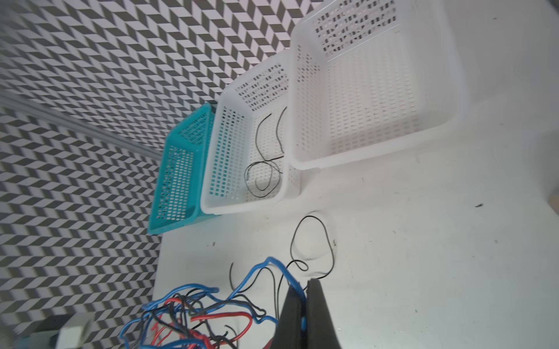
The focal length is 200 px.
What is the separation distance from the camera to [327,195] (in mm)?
412

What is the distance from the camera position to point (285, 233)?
436 millimetres

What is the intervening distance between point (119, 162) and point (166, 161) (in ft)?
0.721

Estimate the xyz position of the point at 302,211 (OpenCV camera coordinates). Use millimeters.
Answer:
(21, 66, 432)

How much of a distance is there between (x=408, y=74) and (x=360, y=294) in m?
0.382

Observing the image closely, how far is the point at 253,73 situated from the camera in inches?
20.06

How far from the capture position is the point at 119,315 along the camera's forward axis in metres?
0.662

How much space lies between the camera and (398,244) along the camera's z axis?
0.312m

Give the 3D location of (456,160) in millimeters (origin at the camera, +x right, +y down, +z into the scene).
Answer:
(255, -29, 303)

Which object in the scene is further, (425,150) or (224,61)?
(224,61)

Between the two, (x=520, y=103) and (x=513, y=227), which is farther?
(x=520, y=103)

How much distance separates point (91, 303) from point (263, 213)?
64.0 cm

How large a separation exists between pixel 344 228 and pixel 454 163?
20.0cm

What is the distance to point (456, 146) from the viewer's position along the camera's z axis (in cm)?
31.0

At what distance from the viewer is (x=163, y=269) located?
68.6 cm

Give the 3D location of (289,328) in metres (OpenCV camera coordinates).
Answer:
(-0.001, 0.045, 0.063)

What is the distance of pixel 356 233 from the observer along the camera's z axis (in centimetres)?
35.2

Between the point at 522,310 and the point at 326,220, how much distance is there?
10.55 inches

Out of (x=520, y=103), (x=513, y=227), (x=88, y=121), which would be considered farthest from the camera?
(x=88, y=121)

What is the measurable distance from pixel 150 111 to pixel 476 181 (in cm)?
83.6

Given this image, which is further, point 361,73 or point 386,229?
point 361,73

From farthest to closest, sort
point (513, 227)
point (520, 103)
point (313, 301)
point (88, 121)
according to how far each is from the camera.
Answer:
point (88, 121) > point (520, 103) > point (513, 227) > point (313, 301)

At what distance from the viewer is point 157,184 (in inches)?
26.25
